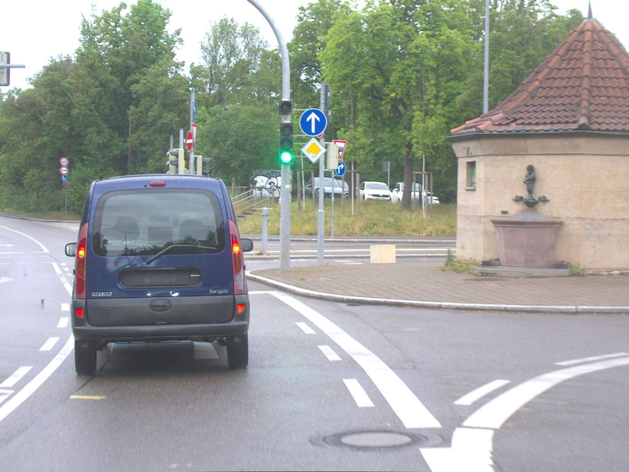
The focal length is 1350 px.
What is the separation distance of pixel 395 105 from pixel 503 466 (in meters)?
52.5

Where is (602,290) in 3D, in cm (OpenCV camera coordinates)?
(461, 87, 2165)

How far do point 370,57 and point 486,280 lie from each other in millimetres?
34975

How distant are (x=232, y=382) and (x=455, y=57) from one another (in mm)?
47171

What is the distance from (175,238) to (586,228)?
13948 mm

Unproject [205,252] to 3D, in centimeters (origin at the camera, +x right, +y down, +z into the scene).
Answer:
(-93, 14, 1143)

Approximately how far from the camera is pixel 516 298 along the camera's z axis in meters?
20.6

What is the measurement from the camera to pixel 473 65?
56.6 meters

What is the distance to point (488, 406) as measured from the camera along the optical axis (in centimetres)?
1028

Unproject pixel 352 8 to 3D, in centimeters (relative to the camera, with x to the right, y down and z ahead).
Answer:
(194, -1158, 6896)

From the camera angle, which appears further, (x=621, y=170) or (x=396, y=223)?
(x=396, y=223)

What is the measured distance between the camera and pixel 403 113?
197 feet

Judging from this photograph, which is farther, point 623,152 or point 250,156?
point 250,156

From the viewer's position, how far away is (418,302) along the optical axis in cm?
2024

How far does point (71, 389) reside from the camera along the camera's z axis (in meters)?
11.6

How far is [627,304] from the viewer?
64.3 feet

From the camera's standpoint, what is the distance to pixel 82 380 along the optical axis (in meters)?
11.9

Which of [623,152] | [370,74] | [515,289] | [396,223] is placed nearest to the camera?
[515,289]

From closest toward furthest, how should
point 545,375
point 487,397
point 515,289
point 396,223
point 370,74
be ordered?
1. point 487,397
2. point 545,375
3. point 515,289
4. point 396,223
5. point 370,74

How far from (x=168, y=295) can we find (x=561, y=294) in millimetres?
10885

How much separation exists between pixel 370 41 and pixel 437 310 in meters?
38.6

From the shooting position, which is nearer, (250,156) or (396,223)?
(396,223)

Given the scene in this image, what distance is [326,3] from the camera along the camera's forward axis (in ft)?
223
